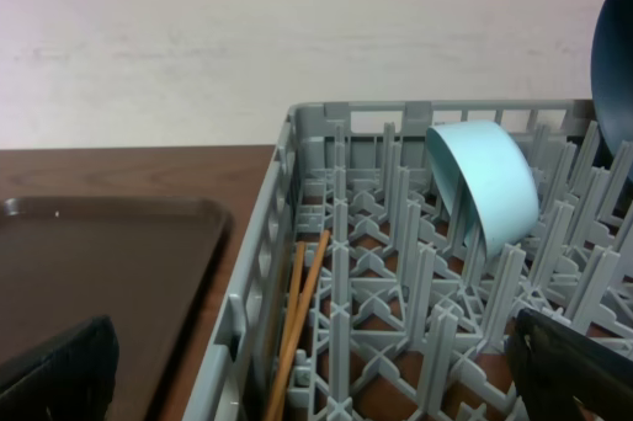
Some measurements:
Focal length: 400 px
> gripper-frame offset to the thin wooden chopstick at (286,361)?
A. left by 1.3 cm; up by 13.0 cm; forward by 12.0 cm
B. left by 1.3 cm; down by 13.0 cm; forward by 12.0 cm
B. left by 1.3 cm; down by 13.0 cm; forward by 12.0 cm
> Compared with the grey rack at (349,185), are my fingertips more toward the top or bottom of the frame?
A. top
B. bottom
B. bottom
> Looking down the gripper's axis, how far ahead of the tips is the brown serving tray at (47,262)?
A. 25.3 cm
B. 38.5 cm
A. 25.3 cm
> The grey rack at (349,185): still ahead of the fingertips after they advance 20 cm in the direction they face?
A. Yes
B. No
A. Yes
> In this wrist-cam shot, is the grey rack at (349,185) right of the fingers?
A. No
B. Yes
B. Yes
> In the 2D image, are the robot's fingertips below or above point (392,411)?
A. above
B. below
A. above
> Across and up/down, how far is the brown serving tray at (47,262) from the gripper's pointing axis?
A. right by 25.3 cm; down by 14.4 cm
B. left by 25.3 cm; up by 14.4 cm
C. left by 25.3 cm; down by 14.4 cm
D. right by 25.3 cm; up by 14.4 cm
C. left by 25.3 cm; down by 14.4 cm
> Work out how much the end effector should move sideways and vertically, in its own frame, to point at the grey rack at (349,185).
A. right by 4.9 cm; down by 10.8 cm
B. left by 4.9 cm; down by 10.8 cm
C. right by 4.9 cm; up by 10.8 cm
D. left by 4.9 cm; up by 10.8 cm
A. right by 4.9 cm; down by 10.8 cm
